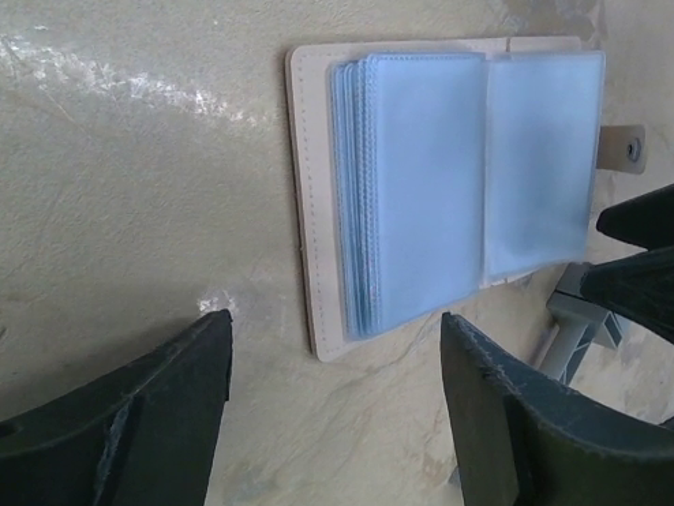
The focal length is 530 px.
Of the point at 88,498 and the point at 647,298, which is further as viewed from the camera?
the point at 647,298

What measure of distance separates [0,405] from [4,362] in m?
0.011

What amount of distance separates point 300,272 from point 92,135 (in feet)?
0.246

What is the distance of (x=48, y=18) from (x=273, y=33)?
0.057 m

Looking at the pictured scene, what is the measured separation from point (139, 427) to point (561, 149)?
200 mm

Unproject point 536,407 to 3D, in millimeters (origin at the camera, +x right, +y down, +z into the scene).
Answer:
(31, 24, 82)

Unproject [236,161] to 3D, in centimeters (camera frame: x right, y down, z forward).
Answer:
(-2.8, -2.6, 15.2)

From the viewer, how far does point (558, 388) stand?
3.61 inches

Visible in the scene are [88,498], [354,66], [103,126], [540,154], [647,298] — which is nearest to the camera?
[88,498]

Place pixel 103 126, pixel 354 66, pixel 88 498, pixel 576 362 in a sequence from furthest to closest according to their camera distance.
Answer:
pixel 576 362 → pixel 354 66 → pixel 103 126 → pixel 88 498

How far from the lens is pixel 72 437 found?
7.0 cm

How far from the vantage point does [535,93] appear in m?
0.208

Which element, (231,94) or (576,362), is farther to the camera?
(576,362)

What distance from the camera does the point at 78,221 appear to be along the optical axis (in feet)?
0.428

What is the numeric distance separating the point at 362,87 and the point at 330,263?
5.7 cm

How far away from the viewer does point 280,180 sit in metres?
0.163

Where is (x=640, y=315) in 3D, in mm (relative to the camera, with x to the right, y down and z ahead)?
(119, 25, 202)

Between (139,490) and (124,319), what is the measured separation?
0.210ft

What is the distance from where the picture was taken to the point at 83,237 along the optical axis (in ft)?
0.434

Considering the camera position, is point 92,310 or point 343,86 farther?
point 343,86

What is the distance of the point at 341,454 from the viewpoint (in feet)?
0.683

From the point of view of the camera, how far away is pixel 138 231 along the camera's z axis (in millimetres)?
140

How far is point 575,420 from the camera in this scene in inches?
2.98
